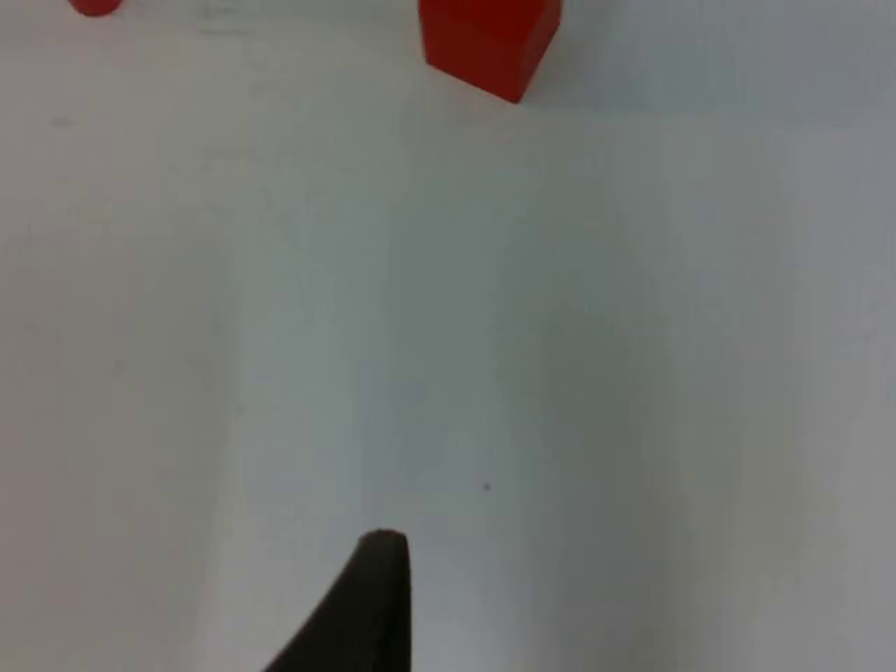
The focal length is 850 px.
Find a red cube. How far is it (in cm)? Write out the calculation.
Position in the image: (490, 34)
Endpoints: (424, 51), (546, 51)
Size in the image = 546 − 424 = 122 px
Real size ≈ 5.6 cm
Depth = focal length × real size ÷ size in the image = 850 × 5.6 ÷ 122 = 39.0 cm
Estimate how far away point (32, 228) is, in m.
0.401
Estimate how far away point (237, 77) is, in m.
0.415
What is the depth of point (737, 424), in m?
0.360
